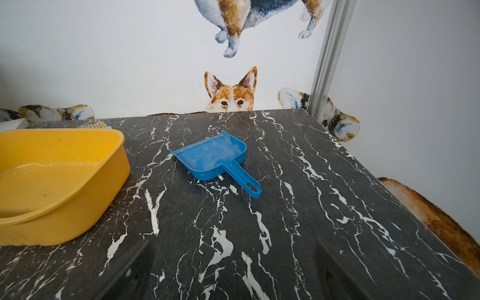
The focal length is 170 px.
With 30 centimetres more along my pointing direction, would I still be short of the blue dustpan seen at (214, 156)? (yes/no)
no

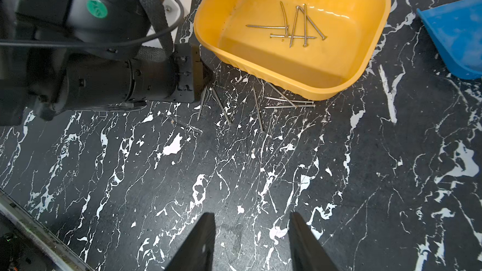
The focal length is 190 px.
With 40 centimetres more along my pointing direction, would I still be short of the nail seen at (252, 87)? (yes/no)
no

